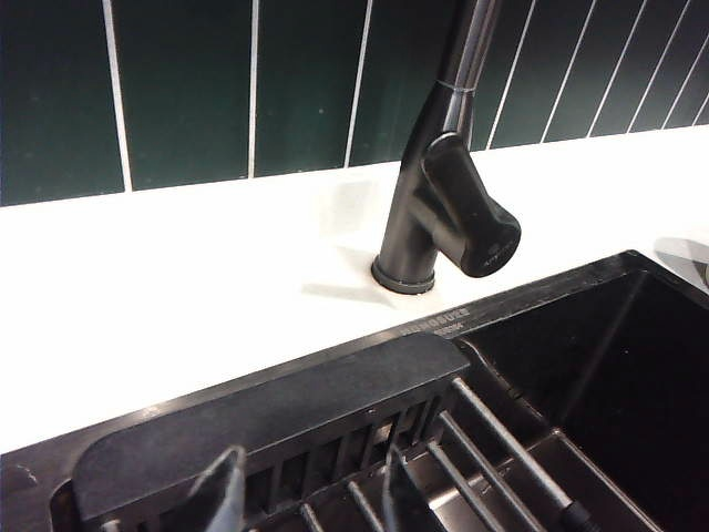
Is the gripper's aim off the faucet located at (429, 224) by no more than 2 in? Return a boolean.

False

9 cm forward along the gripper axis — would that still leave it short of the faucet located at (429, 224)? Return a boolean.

True

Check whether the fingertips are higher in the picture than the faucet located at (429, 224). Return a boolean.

False

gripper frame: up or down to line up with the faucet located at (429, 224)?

Down

